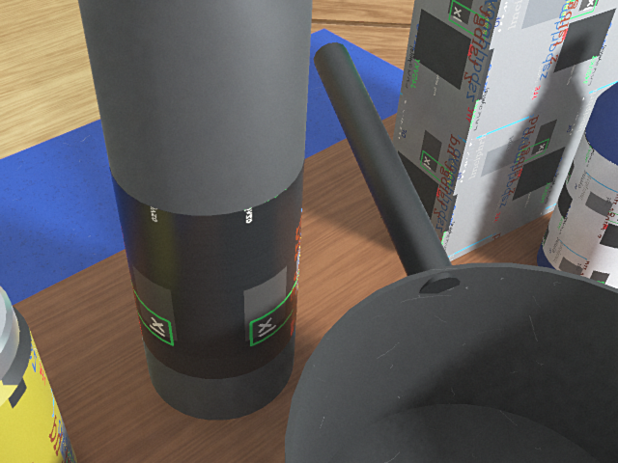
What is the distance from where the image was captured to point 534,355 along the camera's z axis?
14.27 inches

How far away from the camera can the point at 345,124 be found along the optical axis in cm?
38.7

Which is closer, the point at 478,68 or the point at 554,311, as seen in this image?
the point at 554,311

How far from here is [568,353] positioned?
0.353m

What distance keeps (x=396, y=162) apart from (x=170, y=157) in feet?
0.459

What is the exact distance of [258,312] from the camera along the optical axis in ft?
1.105

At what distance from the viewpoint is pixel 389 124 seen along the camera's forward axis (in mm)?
612

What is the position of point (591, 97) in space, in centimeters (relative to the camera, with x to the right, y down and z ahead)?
(18.9, -8.9, 46.3)

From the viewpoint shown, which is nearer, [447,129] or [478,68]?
[478,68]

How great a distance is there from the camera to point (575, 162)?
17.10 inches

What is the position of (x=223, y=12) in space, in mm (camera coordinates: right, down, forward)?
(-28, -73, 231)

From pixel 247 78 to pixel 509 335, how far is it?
199 mm

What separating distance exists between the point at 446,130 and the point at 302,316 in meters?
0.148

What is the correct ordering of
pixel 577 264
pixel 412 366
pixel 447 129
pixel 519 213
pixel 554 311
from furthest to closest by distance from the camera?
pixel 519 213 → pixel 577 264 → pixel 447 129 → pixel 412 366 → pixel 554 311

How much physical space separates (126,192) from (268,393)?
15.7cm

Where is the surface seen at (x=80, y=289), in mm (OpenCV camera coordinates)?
(-150, 38, 456)

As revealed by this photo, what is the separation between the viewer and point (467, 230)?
1.562 feet

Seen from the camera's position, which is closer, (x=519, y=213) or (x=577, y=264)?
(x=577, y=264)

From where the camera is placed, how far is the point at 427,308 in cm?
33.7

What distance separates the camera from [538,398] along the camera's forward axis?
1.252ft

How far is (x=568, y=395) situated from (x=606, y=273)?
4.40 inches

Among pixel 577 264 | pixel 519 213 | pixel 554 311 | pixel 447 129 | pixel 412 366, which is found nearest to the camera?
pixel 554 311

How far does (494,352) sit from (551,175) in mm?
184
